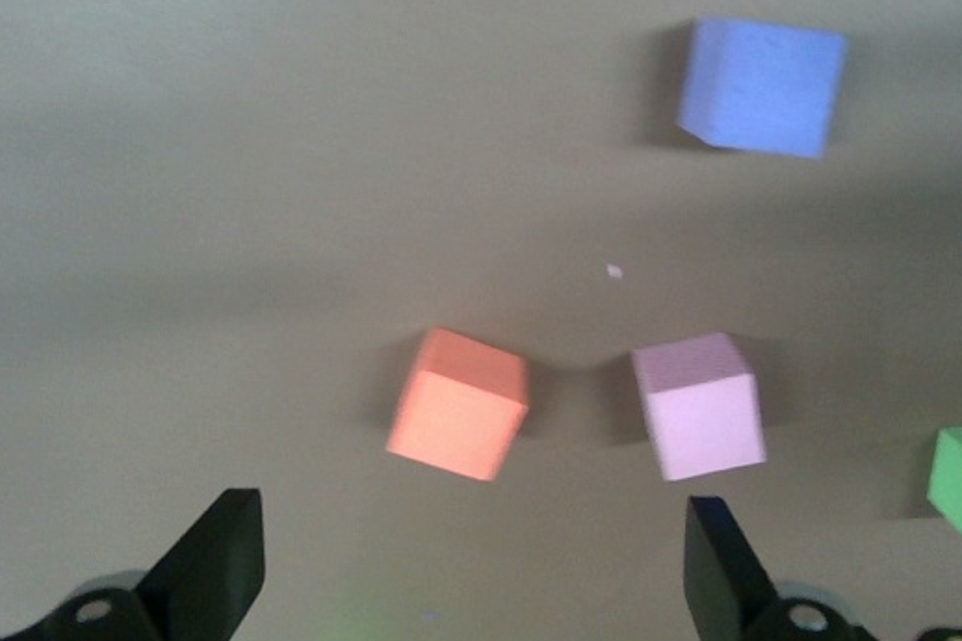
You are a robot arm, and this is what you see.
If the purple cube at column 697, row 389 were shoved to the right across the picture, would it head toward the middle or the edge?
[1] the middle
[2] the edge
-> [2]
Which direction, left or right from the camera's perspective, does the orange cube at column 463, row 407 travel if someone pushes it directly toward the purple cube at column 697, row 389?
[1] right
[2] left
-> [1]
